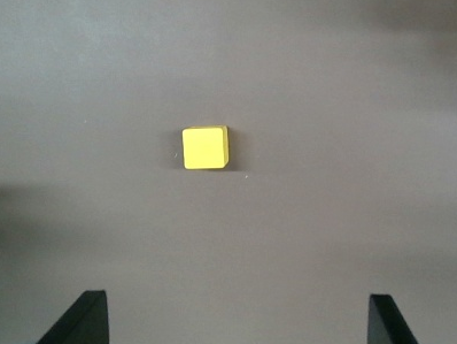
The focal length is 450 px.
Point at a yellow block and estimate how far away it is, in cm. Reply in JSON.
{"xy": [203, 142], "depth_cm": 54.3}
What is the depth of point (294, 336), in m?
0.622
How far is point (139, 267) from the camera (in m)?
0.617
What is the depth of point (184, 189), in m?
0.604
